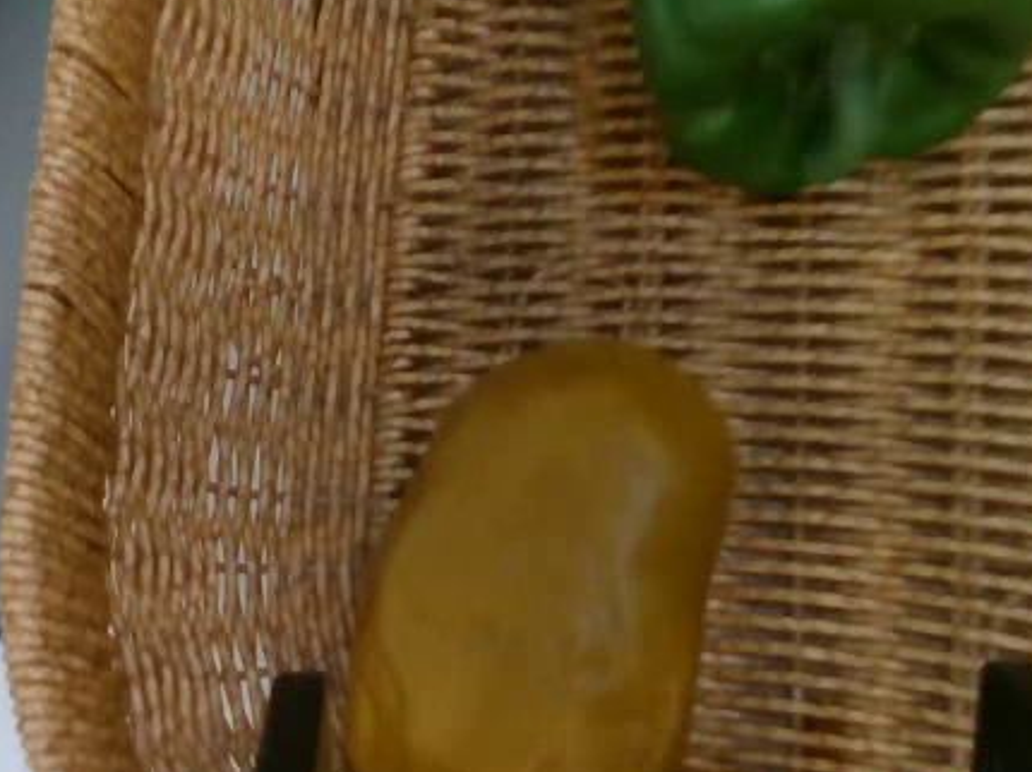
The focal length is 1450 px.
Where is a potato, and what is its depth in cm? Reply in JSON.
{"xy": [546, 602], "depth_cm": 22.9}
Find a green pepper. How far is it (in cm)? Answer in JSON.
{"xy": [831, 5], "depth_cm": 22.9}
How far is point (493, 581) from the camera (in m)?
0.232
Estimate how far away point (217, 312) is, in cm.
28.4
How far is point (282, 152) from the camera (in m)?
0.294
